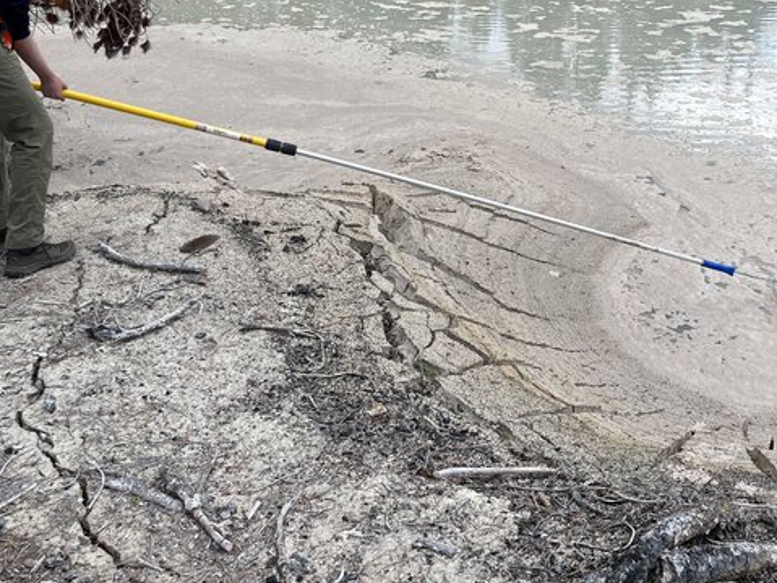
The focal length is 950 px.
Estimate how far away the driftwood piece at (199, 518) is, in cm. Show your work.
Edge pixels: (167, 475), (232, 552)
Physical size ~ 25.8 cm
Apparent size = sqrt((232 - 167)**2 + (552 - 475)**2) = 101 px
Distance from the camera = focal length * physical size / apparent size = 950 * 25.8 / 101 = 242.7 cm
